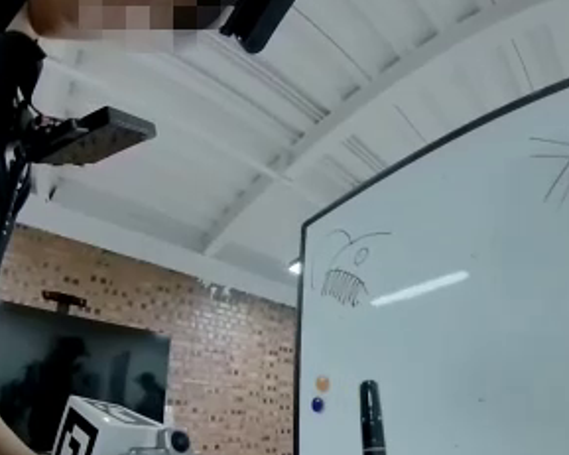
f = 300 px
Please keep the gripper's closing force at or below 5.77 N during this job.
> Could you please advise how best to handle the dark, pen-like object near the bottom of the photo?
Grip it gently around its barrel.
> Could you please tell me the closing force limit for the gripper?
5.77 N
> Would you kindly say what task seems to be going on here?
It looks like someone may be drawing on or working at a whiteboard, though the exact task isn't clear.
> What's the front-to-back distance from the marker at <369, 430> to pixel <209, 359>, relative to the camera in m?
2.15
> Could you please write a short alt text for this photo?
A tilted view of a whiteboard with a doodle on it, in a room with a brick wall and a white ceiling.
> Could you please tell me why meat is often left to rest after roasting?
Resting helps the meat keep more of its juices when it is cut.
